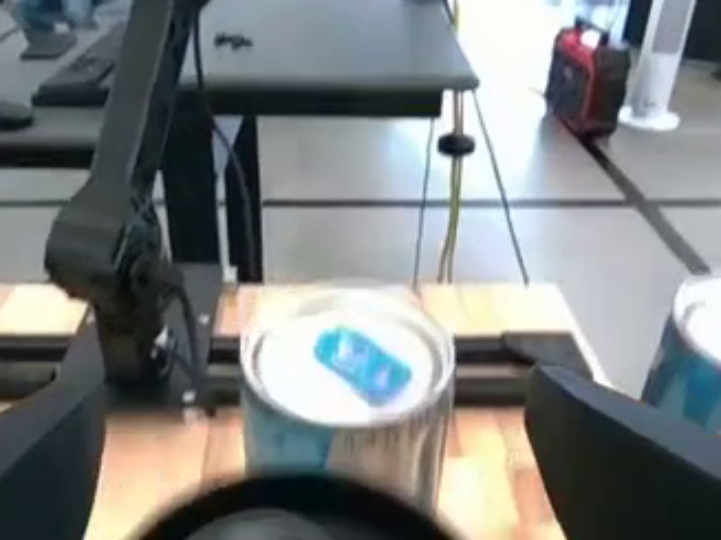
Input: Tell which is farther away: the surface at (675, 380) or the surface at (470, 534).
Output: the surface at (470, 534)
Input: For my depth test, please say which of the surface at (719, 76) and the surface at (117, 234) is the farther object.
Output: the surface at (719, 76)
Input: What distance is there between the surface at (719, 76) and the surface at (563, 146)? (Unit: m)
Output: about 1.52 meters
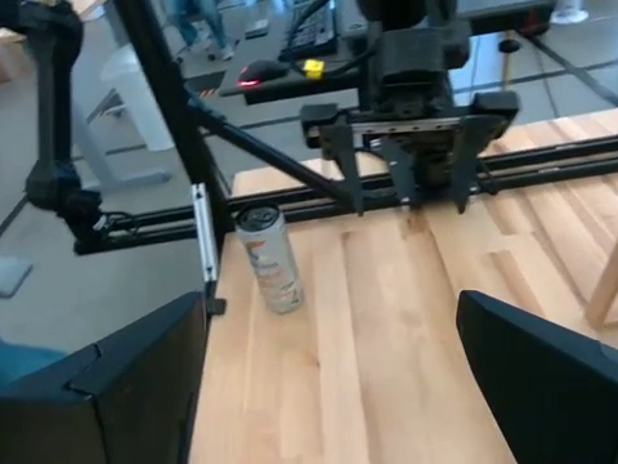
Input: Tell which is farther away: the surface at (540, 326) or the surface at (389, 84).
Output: the surface at (389, 84)
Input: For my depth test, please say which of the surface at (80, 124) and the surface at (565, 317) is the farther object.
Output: the surface at (80, 124)
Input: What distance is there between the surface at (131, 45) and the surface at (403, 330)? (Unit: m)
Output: about 0.49 meters
